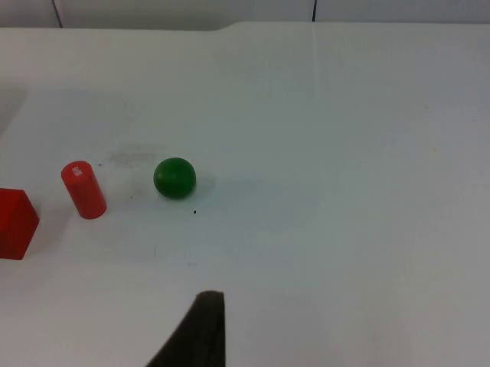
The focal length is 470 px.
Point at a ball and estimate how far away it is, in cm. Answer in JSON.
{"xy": [174, 178], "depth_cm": 47.5}
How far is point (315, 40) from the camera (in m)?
0.70
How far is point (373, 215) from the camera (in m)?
0.49
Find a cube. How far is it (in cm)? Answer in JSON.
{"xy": [15, 222], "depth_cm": 43.3}
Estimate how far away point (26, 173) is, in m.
0.53
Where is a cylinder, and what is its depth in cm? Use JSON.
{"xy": [85, 190], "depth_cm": 44.8}
